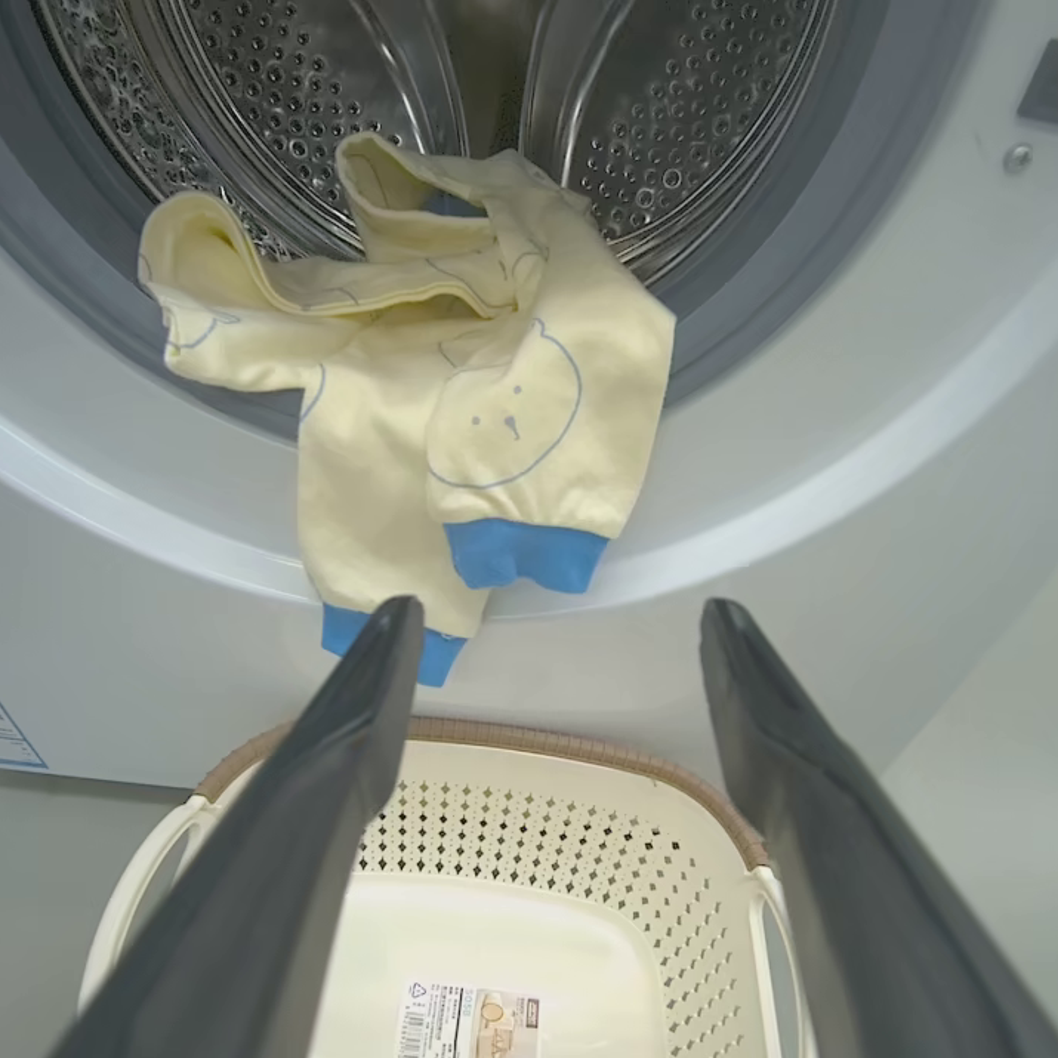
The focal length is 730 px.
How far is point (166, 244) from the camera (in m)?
0.302
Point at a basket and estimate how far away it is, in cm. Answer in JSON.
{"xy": [563, 884], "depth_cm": 46.3}
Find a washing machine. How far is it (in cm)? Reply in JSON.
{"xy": [964, 203], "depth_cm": 24.6}
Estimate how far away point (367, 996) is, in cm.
42.4
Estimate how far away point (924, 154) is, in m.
0.237
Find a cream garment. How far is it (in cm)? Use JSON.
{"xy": [471, 348], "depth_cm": 33.3}
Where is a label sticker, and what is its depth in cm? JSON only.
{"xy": [471, 1024], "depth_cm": 41.2}
